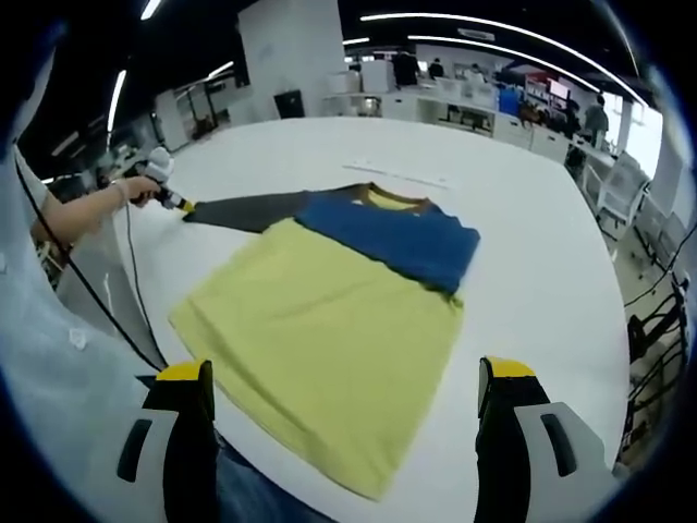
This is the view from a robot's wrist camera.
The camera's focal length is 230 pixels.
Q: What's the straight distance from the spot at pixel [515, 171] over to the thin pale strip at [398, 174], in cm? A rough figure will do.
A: 39 cm
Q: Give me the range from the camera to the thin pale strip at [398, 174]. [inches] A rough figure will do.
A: 20 in
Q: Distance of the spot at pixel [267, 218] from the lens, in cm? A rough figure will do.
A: 43 cm
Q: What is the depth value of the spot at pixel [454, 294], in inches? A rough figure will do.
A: 10 in
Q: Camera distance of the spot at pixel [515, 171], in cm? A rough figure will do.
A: 51 cm
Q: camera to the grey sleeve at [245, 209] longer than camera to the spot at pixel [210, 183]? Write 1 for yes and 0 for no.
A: 0
